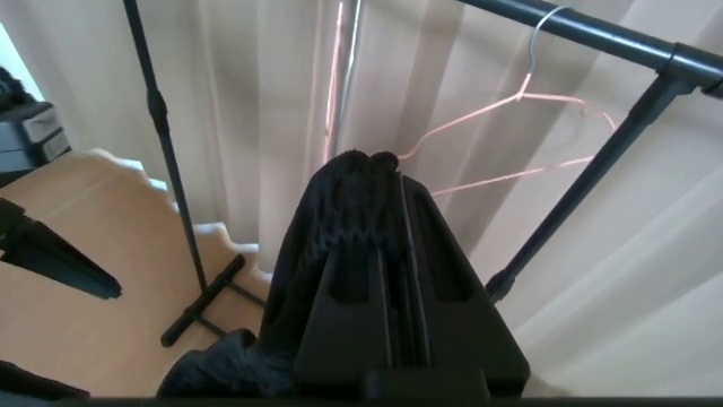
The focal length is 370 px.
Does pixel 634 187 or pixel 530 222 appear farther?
pixel 530 222

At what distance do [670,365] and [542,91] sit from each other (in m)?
0.756

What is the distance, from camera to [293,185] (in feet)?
3.635

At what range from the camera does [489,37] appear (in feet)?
1.972

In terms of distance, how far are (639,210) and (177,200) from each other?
102.9cm

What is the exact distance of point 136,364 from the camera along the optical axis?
1.171 metres

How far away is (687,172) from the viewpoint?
0.586m

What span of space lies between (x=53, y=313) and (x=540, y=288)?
1.517 meters

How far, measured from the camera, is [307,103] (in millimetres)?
887

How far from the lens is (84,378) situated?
3.671ft

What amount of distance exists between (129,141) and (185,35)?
0.778 metres

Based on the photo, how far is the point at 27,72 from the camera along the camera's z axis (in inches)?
56.95

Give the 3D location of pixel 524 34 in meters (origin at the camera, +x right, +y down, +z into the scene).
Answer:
(0.267, -0.271, 0.580)

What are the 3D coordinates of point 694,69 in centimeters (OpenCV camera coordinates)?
(27.6, -11.0, 29.6)

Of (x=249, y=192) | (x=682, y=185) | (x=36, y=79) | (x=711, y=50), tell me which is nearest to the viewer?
(x=711, y=50)

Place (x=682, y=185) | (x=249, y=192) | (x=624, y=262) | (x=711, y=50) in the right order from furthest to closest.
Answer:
(x=249, y=192), (x=624, y=262), (x=682, y=185), (x=711, y=50)

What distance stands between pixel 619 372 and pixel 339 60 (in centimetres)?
105.0

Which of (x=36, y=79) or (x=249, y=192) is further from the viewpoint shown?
(x=36, y=79)

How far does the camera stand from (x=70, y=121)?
160.8cm

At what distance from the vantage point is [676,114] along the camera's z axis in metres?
0.549

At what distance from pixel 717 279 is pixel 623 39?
2.050 feet

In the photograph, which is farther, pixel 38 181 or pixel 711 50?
pixel 38 181

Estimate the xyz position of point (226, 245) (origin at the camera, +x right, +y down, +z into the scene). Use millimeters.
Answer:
(-540, 171, 1520)
